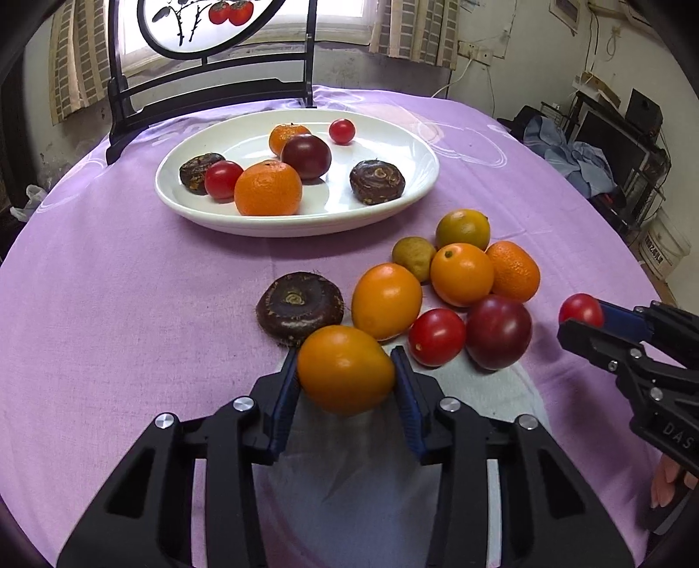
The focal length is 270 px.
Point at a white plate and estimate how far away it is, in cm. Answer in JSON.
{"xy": [336, 216], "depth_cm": 13.9}
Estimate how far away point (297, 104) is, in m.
0.38
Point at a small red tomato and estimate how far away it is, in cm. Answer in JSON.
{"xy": [437, 334], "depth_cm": 11.7}
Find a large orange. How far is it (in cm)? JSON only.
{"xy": [462, 275], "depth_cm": 13.3}
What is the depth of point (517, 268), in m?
0.14
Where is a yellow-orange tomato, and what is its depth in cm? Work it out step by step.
Location: (387, 298)
Edges: (357, 284), (416, 319)
Apparent size = √((416 − 357)² + (319 − 284)²) = 69 px
True size ≈ 3.2 cm
Depth = focal length × true size / apparent size = 270 × 3.2 / 69 = 12.5 cm
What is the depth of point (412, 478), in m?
0.09
